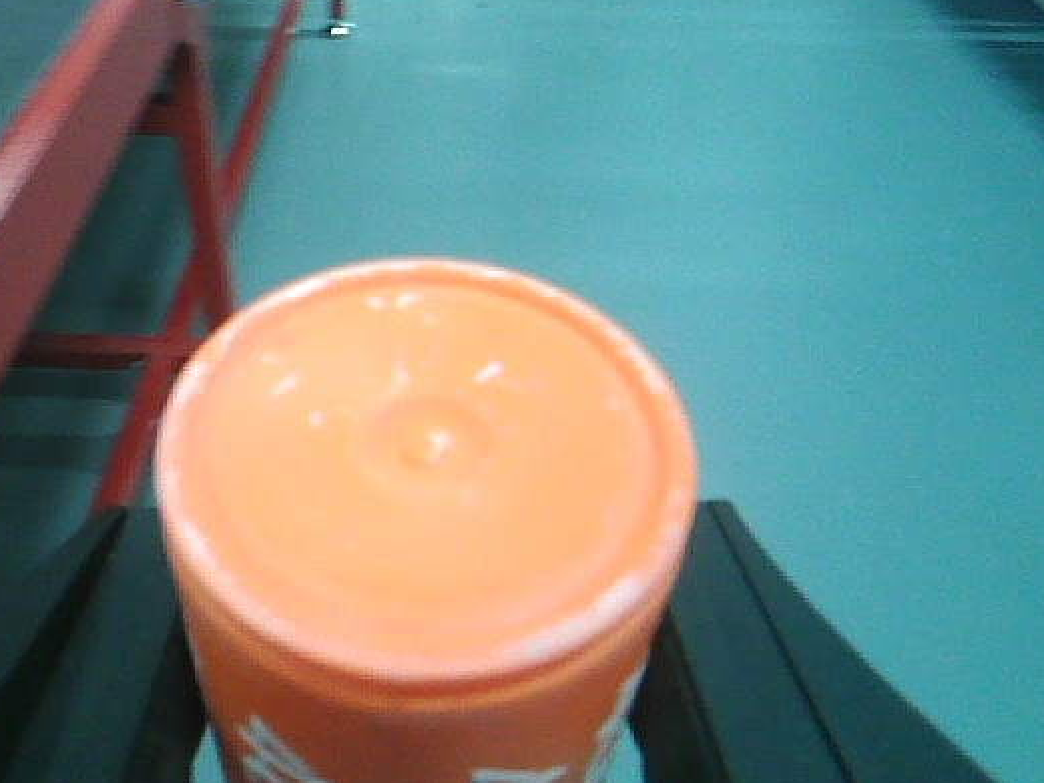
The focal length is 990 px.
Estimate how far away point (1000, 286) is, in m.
1.832
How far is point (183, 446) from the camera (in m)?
0.096
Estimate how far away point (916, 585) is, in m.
1.364
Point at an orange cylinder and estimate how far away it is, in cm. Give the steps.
Location: (426, 464)
Edge pixels: (167, 535), (685, 535)
Size in the image = 685 - 167 = 518 px
True size ≈ 4.5 cm
Distance = focal length × true size / size in the image = 990 × 4.5 / 518 = 8.6 cm
